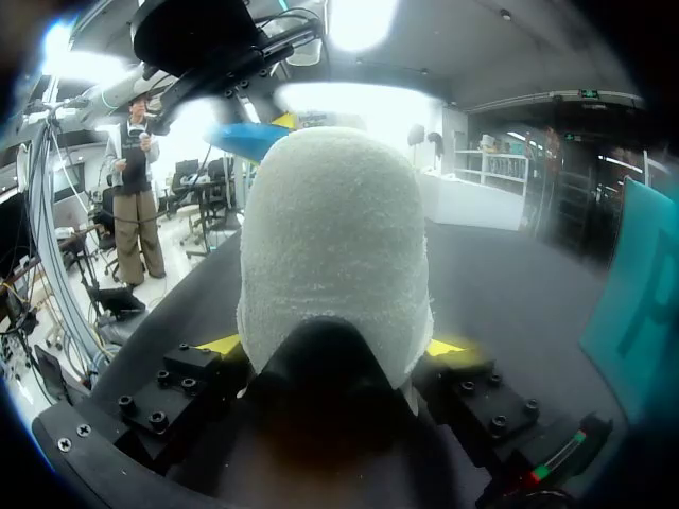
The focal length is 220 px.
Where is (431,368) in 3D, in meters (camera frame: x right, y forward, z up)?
(0.038, 0.072, -0.042)

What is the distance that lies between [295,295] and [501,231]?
22.15 inches

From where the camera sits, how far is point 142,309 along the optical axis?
2.348 feet

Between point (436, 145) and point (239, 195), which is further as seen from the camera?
point (436, 145)

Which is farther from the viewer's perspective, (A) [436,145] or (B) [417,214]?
(A) [436,145]

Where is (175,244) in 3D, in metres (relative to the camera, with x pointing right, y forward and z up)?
(-2.046, 2.409, 0.164)

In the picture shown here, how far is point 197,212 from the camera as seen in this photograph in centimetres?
230.4

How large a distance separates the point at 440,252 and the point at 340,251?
0.270m

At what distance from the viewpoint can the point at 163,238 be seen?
269.7 centimetres

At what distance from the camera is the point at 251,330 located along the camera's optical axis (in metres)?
0.073

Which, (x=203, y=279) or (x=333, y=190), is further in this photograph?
(x=203, y=279)

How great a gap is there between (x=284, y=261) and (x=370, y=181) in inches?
1.43

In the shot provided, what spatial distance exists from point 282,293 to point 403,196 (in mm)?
50

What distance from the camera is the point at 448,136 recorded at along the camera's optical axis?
407.6 centimetres

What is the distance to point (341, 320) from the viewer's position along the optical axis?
6.6 centimetres

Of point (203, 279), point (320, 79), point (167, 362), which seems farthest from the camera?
point (320, 79)

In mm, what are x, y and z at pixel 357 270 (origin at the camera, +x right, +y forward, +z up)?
(7, 68, -4)

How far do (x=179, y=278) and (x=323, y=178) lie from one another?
2110mm

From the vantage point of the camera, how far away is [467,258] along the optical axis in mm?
276

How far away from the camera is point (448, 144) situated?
4.144 m

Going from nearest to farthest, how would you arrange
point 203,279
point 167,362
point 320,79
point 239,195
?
point 167,362
point 203,279
point 239,195
point 320,79

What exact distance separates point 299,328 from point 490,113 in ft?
18.308

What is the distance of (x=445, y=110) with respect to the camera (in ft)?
12.647
